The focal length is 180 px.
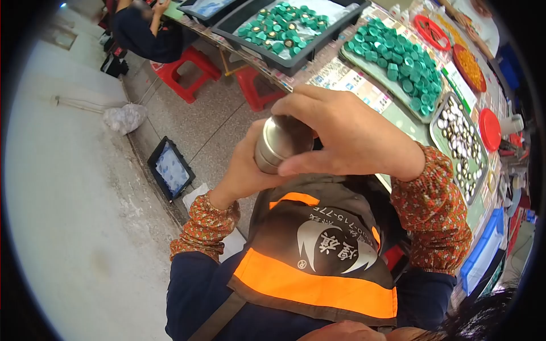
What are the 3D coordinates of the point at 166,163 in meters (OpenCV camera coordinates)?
(-0.935, -0.064, 1.311)

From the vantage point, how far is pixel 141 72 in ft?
5.007

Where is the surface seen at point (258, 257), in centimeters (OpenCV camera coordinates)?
(-2.4, 13.0, 24.1)

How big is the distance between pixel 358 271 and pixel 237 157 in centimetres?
25.9

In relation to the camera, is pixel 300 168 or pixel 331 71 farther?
pixel 331 71

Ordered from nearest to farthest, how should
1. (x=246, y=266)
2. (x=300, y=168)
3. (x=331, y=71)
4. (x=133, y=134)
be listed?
(x=300, y=168) → (x=246, y=266) → (x=331, y=71) → (x=133, y=134)

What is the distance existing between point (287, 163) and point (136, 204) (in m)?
1.266

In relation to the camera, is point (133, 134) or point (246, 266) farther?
point (133, 134)

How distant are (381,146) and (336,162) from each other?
0.046 m

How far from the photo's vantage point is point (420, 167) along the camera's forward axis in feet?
0.427

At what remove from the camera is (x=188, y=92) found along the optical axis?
117.1 cm

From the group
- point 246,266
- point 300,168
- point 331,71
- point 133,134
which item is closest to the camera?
point 300,168

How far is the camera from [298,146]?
20.8 centimetres

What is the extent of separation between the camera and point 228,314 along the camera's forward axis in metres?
0.159

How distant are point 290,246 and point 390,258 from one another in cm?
82.5

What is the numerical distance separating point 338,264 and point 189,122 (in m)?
1.467

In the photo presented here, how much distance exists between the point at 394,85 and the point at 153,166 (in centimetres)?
174.7

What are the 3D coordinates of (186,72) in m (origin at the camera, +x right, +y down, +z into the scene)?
(-0.866, -0.972, 1.370)

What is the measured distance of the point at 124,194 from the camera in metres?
0.879

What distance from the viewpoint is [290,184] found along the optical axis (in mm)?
470

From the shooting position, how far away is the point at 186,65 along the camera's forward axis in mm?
1368

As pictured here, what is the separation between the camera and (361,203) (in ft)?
1.439
